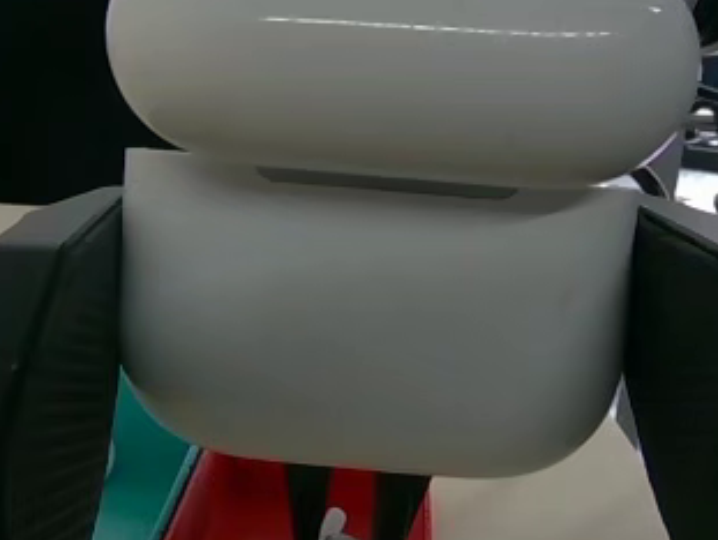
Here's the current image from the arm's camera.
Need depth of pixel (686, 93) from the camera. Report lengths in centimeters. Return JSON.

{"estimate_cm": 8.3}

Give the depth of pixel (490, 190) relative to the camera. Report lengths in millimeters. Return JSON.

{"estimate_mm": 88}

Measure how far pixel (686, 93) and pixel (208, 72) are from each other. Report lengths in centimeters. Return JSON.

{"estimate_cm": 4.3}

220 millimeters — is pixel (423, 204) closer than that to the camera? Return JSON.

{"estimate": true}

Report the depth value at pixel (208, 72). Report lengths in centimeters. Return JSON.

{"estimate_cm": 8.0}

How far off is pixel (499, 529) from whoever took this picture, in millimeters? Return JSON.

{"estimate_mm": 374}

